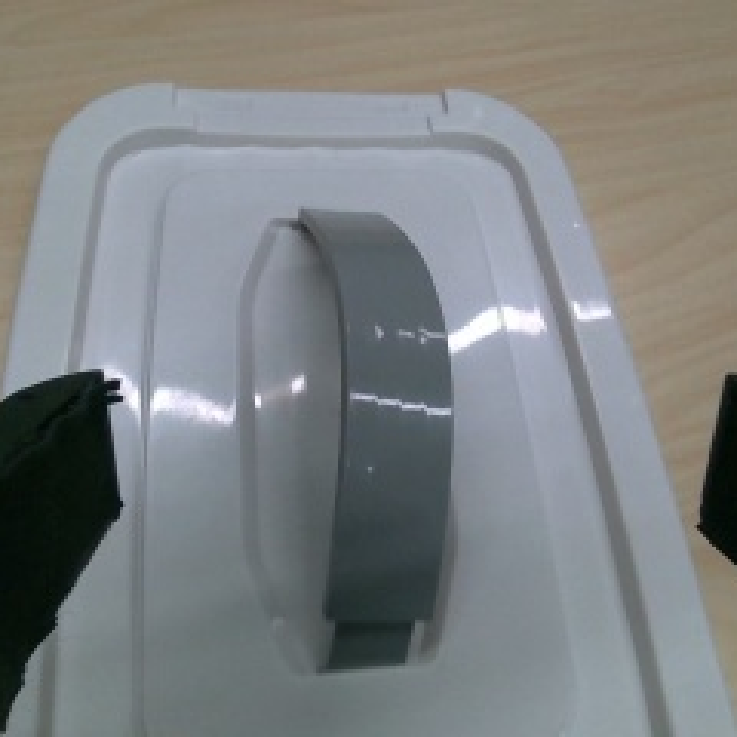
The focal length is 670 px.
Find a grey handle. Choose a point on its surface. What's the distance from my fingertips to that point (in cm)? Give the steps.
Where the fingertips would meet: at (407, 413), depth ≈ 11.4 cm
Grey handle: at (397, 382), depth ≈ 14.3 cm
Forward = object depth - fingertip depth = 14.3 - 11.4 = 2.9 cm
Right of the fingertips ≈ 0.0 cm
Down from the fingertips ≈ -0.5 cm
Distance = √(forward² + right² + down²) = √(2.9² + 0.0² + (-0.5)²) = 2.9 cm
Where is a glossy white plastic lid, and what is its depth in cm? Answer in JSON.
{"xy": [176, 290], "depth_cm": 19.5}
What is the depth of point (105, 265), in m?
0.197
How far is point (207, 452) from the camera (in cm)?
17.6
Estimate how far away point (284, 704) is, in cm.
14.2
